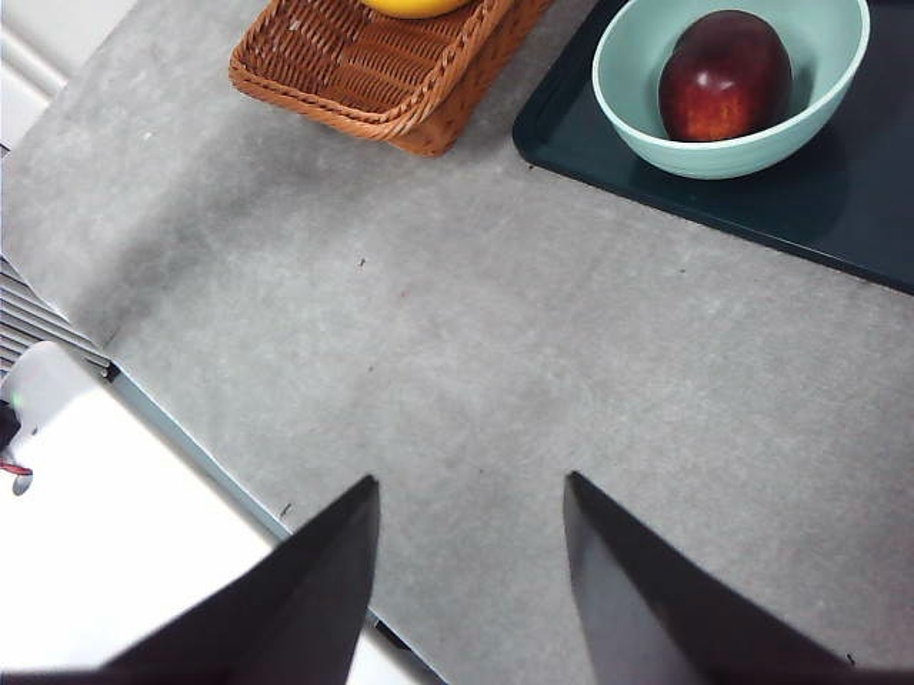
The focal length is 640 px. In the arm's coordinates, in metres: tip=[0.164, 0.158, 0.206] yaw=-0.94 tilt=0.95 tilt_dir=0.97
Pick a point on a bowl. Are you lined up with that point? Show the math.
Bowl: pixel (629, 86)
Going straight down, the gripper lands at: (655, 608)
Offset right in the picture ~ 0.028 m, after correcting for the viewing angle (in raw pixels, the point is left of the landing spot)
Offset up in the picture ~ 0.252 m
Picture right, in the arm's axes = (cos(yaw), sin(yaw)) = (cos(-0.94), sin(-0.94)) = (0.590, -0.808)
Picture up, in the arm's axes = (-sin(yaw), cos(yaw)) = (0.808, 0.590)
Move = offset right * picture right + offset up * picture up = 0.028 * (0.590, -0.808) + 0.252 * (0.808, 0.590) = (0.220, 0.126) m
New position = tip + move = (0.164, 0.158) + (0.220, 0.126) = (0.384, 0.284) m
Length of the move = sqrt(0.220**2 + 0.126**2) = 0.254 m
Lined up (within 0.02 m)? 0.254 >= 0.02, so no
